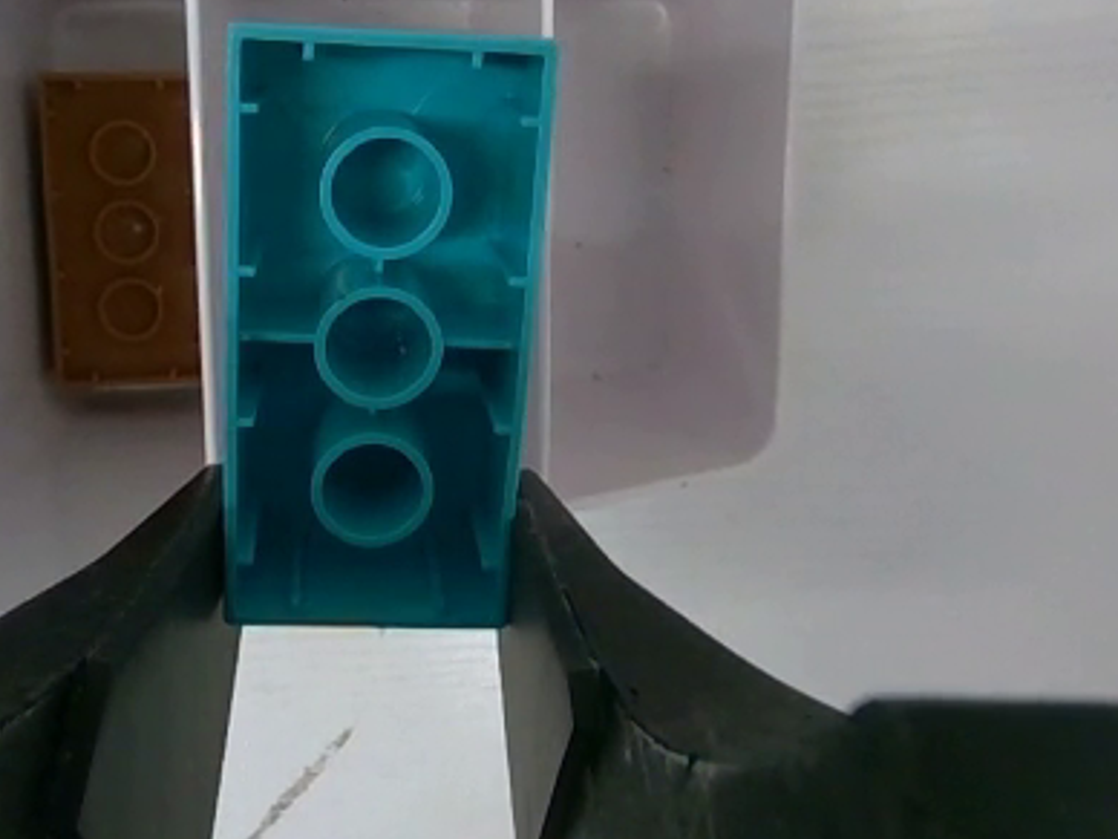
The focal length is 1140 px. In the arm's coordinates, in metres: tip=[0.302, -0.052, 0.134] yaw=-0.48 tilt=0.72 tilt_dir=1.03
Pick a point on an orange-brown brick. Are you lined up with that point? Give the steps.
Orange-brown brick: at (116, 128)
Where the gripper would land if lowered vertically: (369, 494)
Error right in the picture: about -0.051 m
Error up in the picture: about 0.050 m
Picture right, in the arm's axes = (cos(yaw), sin(yaw)) = (cos(-0.48), sin(-0.48)) = (0.887, -0.462)
Picture up, in the arm's axes = (-sin(yaw), cos(yaw)) = (0.462, 0.887)
Move = error right * picture right + error up * picture up = -0.051 * (0.887, -0.462) + 0.050 * (0.462, 0.887) = (-0.022, 0.068) m
Goal = tip + move = (0.302, -0.052) + (-0.022, 0.068) = (0.280, 0.016) m
Length of the move = sqrt((-0.022)^2 + 0.068^2) = 0.071 m
Lined up (within 0.02 m)? 0.071 >= 0.02, so no
